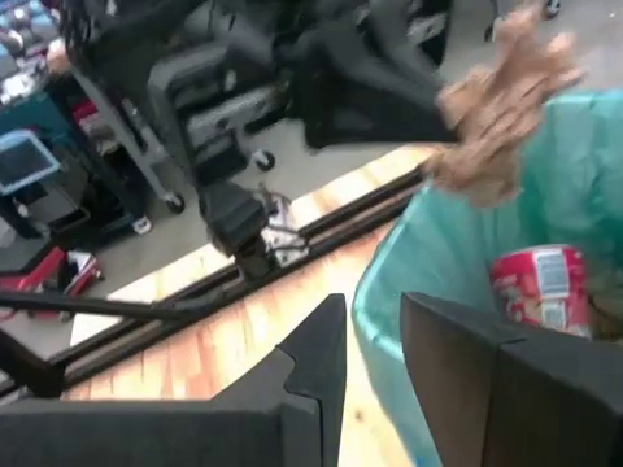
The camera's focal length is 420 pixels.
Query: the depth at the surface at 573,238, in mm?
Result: Around 307 millimetres
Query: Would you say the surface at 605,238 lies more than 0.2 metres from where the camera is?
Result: Yep
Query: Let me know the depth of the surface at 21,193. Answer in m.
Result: Around 2.302 metres
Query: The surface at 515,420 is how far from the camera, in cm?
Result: Around 4.4 centimetres
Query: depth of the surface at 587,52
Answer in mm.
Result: Around 2389 millimetres
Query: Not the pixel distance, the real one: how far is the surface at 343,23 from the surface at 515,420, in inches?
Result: Around 7.1 inches
